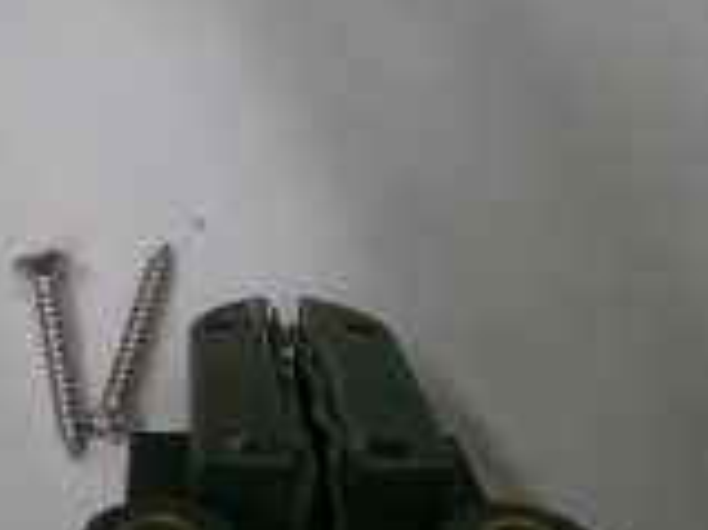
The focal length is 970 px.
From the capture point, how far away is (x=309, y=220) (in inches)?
4.71

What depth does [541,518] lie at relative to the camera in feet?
0.246

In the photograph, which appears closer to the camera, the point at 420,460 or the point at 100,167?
the point at 420,460

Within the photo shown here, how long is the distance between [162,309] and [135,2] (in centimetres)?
4.3

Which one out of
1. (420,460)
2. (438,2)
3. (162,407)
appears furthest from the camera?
(438,2)

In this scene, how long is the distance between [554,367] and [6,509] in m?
0.065

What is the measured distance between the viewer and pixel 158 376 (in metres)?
0.112

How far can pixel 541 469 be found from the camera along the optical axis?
11.2 centimetres

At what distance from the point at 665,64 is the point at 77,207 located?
0.075m

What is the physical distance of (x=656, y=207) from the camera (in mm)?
123

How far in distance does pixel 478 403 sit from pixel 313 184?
3.3 centimetres

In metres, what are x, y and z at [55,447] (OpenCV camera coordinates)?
(-0.035, 0.021, 0.108)

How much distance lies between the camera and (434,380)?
11.4 cm

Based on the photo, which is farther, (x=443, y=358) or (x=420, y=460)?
(x=443, y=358)

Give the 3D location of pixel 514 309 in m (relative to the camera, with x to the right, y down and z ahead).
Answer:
(0.018, 0.005, 0.118)

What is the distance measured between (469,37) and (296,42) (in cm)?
2.2

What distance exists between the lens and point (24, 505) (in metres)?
0.106

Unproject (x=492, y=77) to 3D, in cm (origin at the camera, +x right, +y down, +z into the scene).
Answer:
(1.7, -2.3, 12.7)

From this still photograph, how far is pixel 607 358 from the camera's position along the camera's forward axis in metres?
0.116

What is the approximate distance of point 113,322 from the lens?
114 millimetres

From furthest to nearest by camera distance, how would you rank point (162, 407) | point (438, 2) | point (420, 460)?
1. point (438, 2)
2. point (162, 407)
3. point (420, 460)

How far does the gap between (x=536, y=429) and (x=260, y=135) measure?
4.8 cm

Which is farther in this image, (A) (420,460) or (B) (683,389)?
(B) (683,389)
